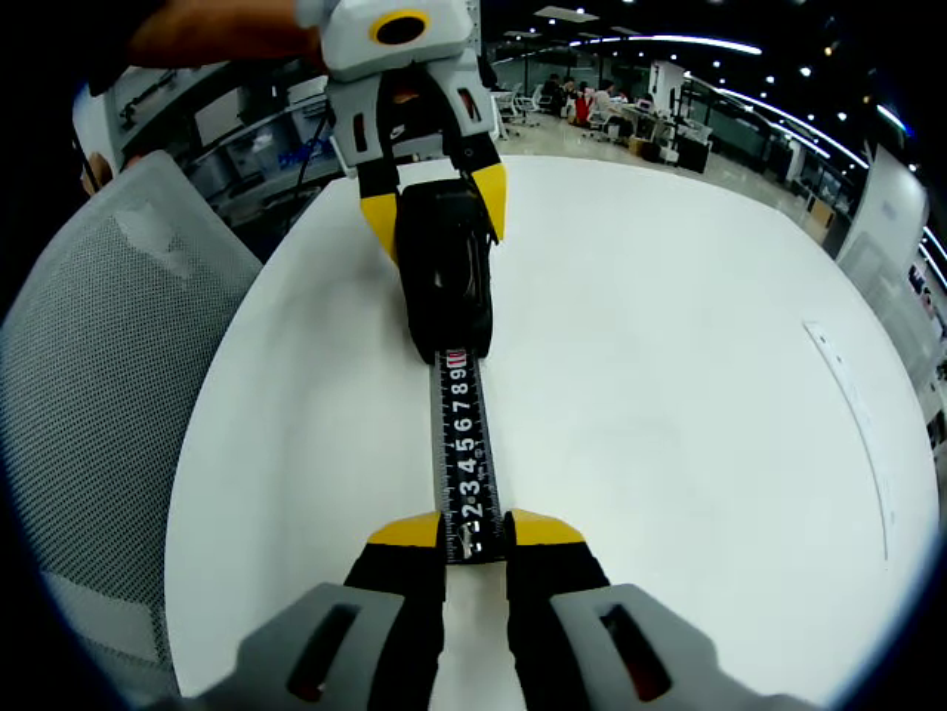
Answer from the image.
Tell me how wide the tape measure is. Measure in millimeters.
Approx. 24 mm.
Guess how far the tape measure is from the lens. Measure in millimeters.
Approx. 125 mm.
